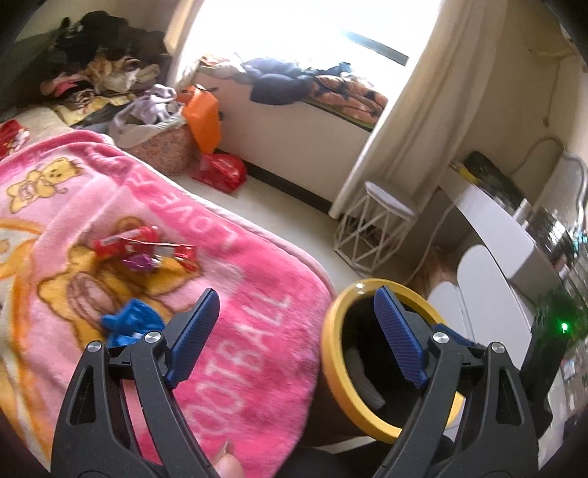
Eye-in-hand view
Question: Find an orange bag and give the pixel.
Answer: (204, 117)

Question: Where in the image can you see a red plastic bag?
Answer: (220, 170)

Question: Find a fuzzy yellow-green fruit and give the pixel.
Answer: Fuzzy yellow-green fruit not visible.

Question: Can you see the pink blanket? Return a boolean.
Answer: True

